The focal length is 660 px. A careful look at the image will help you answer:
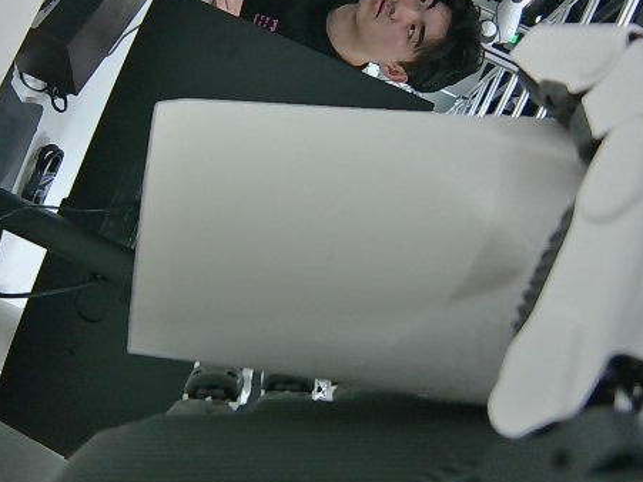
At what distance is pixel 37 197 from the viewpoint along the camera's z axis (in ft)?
2.730

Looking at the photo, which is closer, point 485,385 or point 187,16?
point 485,385

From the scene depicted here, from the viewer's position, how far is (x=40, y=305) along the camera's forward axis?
2.404ft

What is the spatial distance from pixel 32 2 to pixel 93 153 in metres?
0.220

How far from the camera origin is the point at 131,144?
2.291ft

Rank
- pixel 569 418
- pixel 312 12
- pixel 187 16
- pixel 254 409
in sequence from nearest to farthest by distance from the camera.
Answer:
pixel 569 418, pixel 254 409, pixel 187 16, pixel 312 12

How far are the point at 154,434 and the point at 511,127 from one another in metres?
0.087

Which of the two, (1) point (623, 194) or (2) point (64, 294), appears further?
(2) point (64, 294)

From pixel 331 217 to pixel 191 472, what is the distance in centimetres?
5.0

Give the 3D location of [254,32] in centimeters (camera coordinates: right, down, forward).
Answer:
(-6.9, -21.5, 67.1)

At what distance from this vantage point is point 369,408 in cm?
12.4

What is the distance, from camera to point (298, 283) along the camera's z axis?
124 millimetres

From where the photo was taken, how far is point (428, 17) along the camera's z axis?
4.032 ft

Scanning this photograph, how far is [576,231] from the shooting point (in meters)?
0.099

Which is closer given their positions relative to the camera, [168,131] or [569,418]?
[569,418]

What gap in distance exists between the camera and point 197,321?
0.132 metres

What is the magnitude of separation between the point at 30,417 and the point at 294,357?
73.6 cm

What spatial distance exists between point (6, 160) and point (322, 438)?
2.211 ft

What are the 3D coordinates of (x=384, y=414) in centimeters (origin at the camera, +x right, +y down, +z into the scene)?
(1.1, 3.1, 12.2)

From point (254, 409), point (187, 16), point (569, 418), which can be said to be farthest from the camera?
point (187, 16)

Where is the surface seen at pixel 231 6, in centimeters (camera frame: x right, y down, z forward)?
(-15.7, -41.1, 113.7)

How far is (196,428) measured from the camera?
0.371ft
